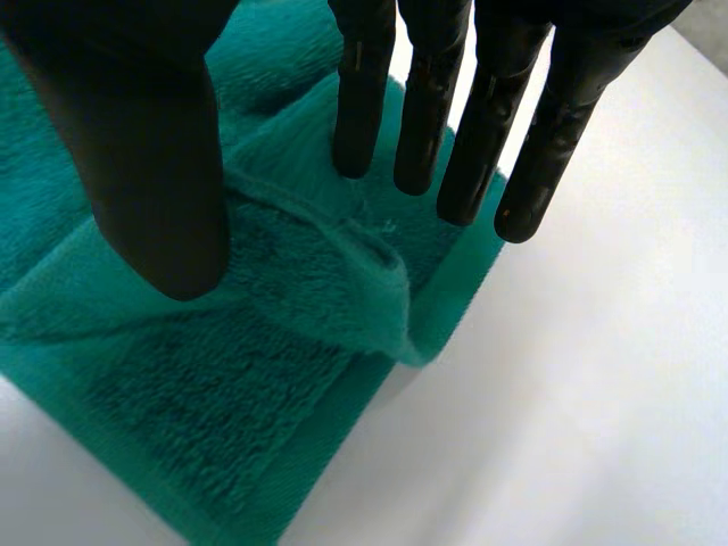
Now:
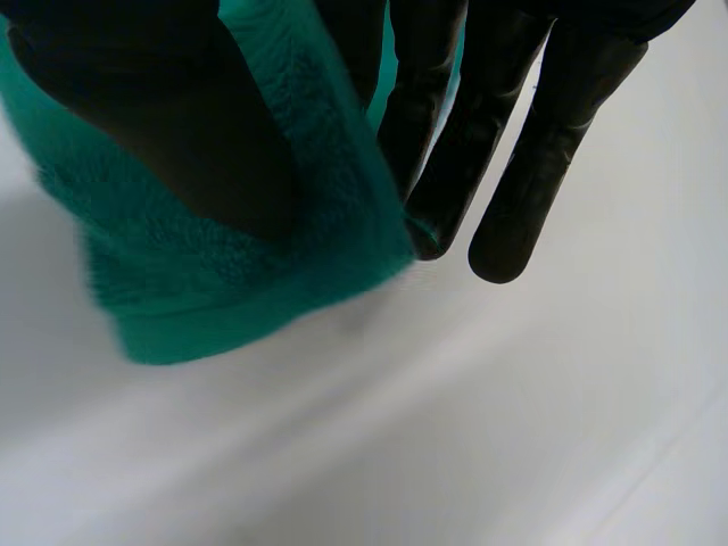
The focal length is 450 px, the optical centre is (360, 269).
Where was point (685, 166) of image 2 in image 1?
[713, 152]
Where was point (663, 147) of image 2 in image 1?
[685, 140]
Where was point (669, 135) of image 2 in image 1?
[685, 128]
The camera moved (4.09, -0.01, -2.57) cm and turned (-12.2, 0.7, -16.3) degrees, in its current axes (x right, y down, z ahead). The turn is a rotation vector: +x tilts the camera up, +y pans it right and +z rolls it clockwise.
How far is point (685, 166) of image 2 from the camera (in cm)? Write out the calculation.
In image 1: (713, 152)
Lens distortion: small
Without the rotation = (713, 152) rotated by (12.2, -0.7, 16.3) degrees = (757, 158)
Shift in x = 757 - 685 = 72 px
Pixels from centre = 757 - 360 = 397 px
Depth = (focal length * move right - pixels from centre * move ahead) / shift = (450 * 4.09 - 397 * (-2.57)) / 72 = (1840.5 - (-1020.29)) / 72 = 2860.79 / 72 = 39.7 cm
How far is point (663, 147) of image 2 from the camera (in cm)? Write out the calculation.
In image 1: (685, 140)
Lens distortion: small
Without the rotation = (685, 140) rotated by (12.2, -0.7, 16.3) degrees = (735, 137)
Shift in x = 735 - 663 = 72 px
Pixels from centre = 735 - 360 = 375 px
Depth = (focal length * move right - pixels from centre * move ahead) / shift = (450 * 4.09 - 375 * (-2.57)) / 72 = (1840.5 - (-963.75)) / 72 = 2804.25 / 72 = 38.9 cm
